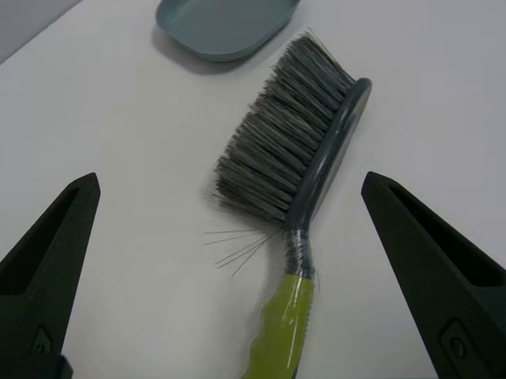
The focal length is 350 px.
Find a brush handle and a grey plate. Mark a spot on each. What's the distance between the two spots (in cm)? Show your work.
Brush handle: pixel (277, 344), depth ≈ 19.8 cm
Grey plate: pixel (222, 28), depth ≈ 35.8 cm
Difference across the image ≈ 26.0 cm
Depth difference = 35.8 - 19.8 = 16.0 cm
Total distance = √(difference across the image² + depth difference²) = √(26.0² + 16.0²) = 30.5 cm
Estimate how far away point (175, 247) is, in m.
0.27
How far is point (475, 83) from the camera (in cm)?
26.7
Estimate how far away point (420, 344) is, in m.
0.20
